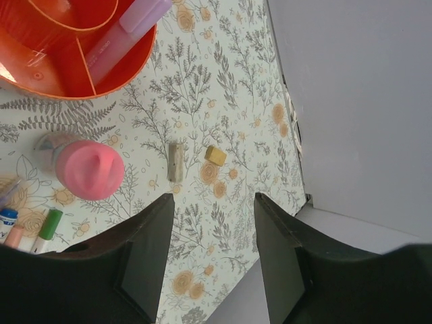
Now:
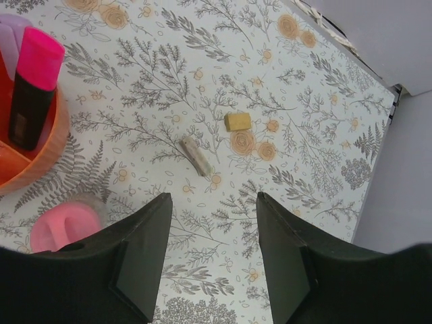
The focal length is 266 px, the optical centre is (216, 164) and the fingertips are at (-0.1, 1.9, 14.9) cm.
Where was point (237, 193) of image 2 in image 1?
[184, 209]
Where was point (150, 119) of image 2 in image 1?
[160, 112]
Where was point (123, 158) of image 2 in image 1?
[122, 127]
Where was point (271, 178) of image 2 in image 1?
[211, 212]
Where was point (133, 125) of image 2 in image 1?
[146, 107]
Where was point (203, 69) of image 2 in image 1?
[216, 103]
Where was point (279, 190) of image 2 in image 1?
[210, 224]
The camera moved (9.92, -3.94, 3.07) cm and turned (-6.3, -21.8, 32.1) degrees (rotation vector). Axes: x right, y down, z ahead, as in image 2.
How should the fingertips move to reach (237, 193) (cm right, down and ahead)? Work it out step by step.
In image 1: (184, 209)
Lens distortion: small
Without the rotation = (184, 209) rotated by (6.3, 21.8, -32.1) degrees = (303, 164)
Disparity in x = 303 - 237 = 66 px
Pixels from centre = 303 - 216 = 87 px
Depth = (focal length × move right - pixels from centre × move ahead) / disparity = (266 × 9.92 - 87 × 3.07) / 66 = (2638.72 - 267.09) / 66 = 2371.63 / 66 = 35.9 cm
Right of the camera = (x - centre x) × depth / focal length = (237 - 216) × 35.9 / 266 = 2.8 cm
Down from the camera = (y - centre y) × depth / focal length = (193 - 164) × 35.9 / 266 = 3.9 cm
From the fingertips = (right, down, depth) - fingertips = (2.8, 3.9, 35.9) - (-0.1, 1.9, 14.9) = (2.9, 2.0, 21.0) cm
Between the fingers? no
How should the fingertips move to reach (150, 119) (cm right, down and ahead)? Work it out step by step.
In image 1: (160, 112)
Lens distortion: small
Without the rotation = (160, 112) rotated by (6.3, 21.8, -32.1) degrees = (230, 94)
Disparity in x = 230 - 150 = 80 px
Pixels from centre = 230 - 216 = 14 px
Depth = (focal length × move right - pixels from centre × move ahead) / disparity = (266 × 9.92 - 14 × 3.07) / 80 = (2638.72 - 42.98) / 80 = 2595.74 / 80 = 32.4 cm
Right of the camera = (x - centre x) × depth / focal length = (150 - 216) × 32.4 / 266 = -8.0 cm
Down from the camera = (y - centre y) × depth / focal length = (119 - 164) × 32.4 / 266 = -5.5 cm
From the fingertips = (right, down, depth) - fingertips = (-8.0, -5.5, 32.4) - (-0.1, 1.9, 14.9) = (-7.9, -7.4, 17.5) cm
Between the fingers? no
